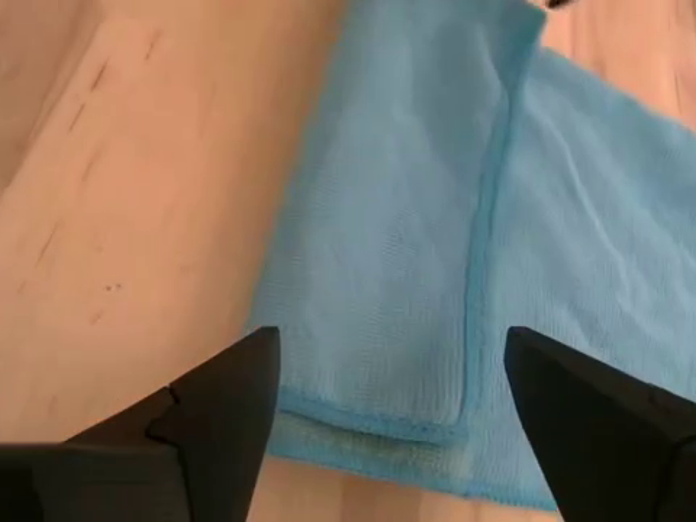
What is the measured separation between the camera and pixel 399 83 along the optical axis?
0.19 m

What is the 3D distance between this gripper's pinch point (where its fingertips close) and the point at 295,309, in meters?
0.05

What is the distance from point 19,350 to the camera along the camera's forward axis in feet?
0.38

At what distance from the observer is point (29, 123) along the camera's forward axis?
5.16 inches

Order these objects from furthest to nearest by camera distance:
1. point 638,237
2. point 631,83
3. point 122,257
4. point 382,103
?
point 631,83, point 638,237, point 382,103, point 122,257

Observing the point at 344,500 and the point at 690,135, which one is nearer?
the point at 344,500

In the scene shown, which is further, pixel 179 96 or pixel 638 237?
pixel 638 237

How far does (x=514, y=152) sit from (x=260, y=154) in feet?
0.38

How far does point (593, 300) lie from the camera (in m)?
0.20

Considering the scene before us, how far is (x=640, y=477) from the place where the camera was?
65 millimetres

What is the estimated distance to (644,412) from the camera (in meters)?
0.07

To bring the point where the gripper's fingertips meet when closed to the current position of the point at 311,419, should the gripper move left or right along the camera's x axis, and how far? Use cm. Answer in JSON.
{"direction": "left", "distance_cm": 2.4}

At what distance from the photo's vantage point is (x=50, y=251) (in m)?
0.12

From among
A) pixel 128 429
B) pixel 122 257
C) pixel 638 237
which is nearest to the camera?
pixel 128 429

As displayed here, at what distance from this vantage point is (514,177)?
203mm

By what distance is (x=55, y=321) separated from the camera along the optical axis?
4.73 inches

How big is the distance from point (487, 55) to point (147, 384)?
0.20m

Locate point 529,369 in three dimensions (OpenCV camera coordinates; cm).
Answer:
(3.7, 2.2, 9.5)

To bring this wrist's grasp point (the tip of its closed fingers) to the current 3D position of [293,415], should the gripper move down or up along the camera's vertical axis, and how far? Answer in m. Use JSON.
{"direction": "down", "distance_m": 0.026}

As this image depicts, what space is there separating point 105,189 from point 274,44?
0.266 feet

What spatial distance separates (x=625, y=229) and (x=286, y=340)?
179 millimetres

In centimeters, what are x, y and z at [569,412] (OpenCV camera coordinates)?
(3.9, 2.7, 8.1)

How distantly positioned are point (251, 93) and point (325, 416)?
109mm

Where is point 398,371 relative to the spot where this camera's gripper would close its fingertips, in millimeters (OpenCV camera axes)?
(4, 17, 46)

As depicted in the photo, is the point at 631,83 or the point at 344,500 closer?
the point at 344,500

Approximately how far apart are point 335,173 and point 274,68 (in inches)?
1.71

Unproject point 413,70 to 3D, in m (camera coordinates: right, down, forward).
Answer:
(0.028, -0.079, 0.196)
